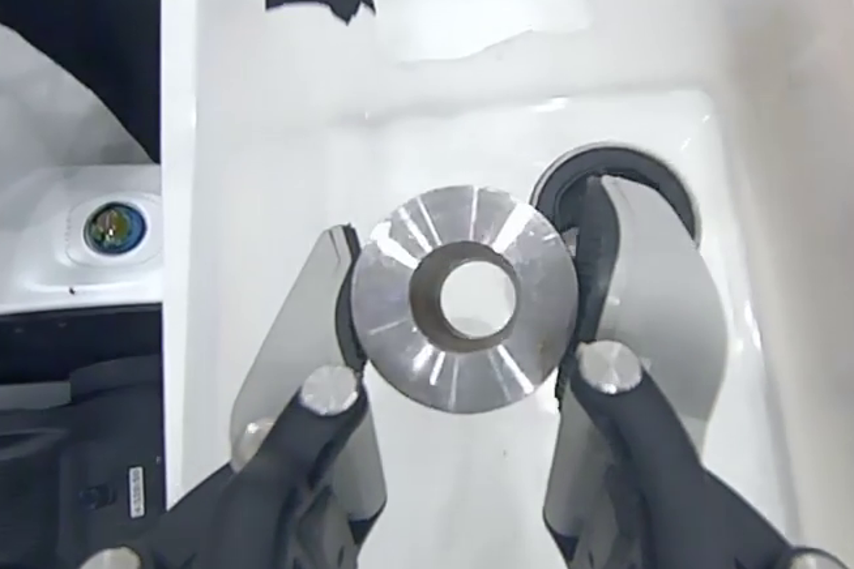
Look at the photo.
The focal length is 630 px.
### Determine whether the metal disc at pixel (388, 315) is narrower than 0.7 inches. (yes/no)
no

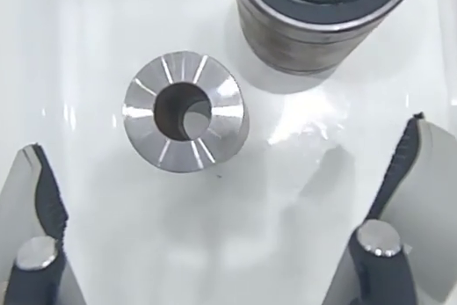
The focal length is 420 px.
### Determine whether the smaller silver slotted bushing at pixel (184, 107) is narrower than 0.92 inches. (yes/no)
no

